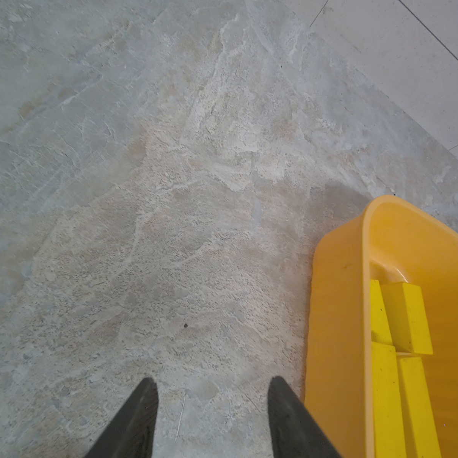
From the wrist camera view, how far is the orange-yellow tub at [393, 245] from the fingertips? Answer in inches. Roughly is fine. 10 inches
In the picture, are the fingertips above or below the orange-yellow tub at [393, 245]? below
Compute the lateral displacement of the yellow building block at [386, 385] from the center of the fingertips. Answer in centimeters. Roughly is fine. right 14 centimeters
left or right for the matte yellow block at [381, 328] right
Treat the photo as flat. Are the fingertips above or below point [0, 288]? below
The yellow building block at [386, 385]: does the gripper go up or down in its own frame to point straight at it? down
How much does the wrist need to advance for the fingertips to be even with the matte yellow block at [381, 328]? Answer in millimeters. 104 millimeters
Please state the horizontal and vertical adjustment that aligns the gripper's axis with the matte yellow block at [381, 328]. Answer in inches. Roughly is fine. right 6 inches, down 3 inches
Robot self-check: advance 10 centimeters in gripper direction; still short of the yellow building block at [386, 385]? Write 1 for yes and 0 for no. 0
